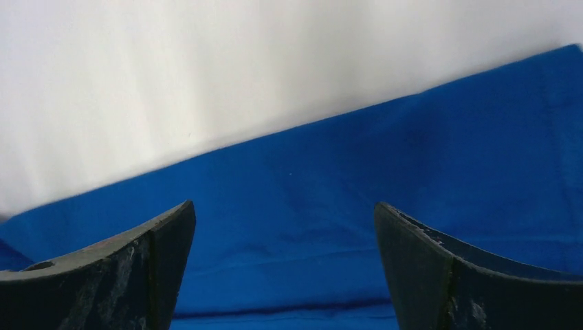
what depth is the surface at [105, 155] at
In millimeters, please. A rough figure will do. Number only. 276
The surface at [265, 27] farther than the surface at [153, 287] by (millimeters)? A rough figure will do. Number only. 96
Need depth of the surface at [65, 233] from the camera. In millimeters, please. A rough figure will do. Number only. 317
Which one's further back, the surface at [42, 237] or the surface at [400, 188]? surface at [42, 237]
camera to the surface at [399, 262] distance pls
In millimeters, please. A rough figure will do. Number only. 114
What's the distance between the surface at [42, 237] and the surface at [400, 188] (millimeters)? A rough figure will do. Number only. 385
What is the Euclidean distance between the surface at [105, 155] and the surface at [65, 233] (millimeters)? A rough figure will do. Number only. 116
